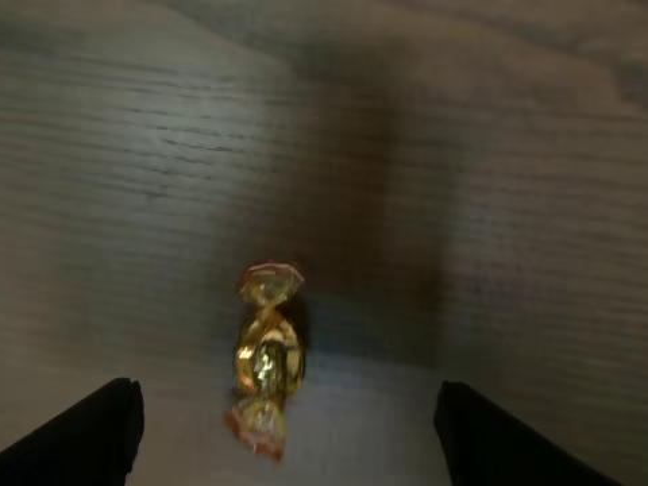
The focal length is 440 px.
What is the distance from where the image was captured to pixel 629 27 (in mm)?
110

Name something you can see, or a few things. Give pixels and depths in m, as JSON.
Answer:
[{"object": "gold candy", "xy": [267, 367], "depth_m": 0.113}]

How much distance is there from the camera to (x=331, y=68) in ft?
0.366

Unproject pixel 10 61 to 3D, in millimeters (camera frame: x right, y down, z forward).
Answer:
(-82, -48, 110)

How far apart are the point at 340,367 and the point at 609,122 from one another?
0.313ft

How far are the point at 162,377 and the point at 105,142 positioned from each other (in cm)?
7.0

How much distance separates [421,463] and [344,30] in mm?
126

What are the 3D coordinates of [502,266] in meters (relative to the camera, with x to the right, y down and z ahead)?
(0.048, 0.006, 0.123)

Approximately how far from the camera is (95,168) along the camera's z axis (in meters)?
0.116

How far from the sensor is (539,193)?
0.390 feet

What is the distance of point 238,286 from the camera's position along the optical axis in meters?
0.124

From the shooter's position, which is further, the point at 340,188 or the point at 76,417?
the point at 340,188

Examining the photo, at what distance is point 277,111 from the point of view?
114mm

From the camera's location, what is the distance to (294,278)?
0.400 feet

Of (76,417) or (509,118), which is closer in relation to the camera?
(76,417)

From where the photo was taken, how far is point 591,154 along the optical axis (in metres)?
0.117

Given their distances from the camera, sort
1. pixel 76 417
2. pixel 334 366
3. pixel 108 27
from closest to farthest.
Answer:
pixel 76 417 → pixel 108 27 → pixel 334 366
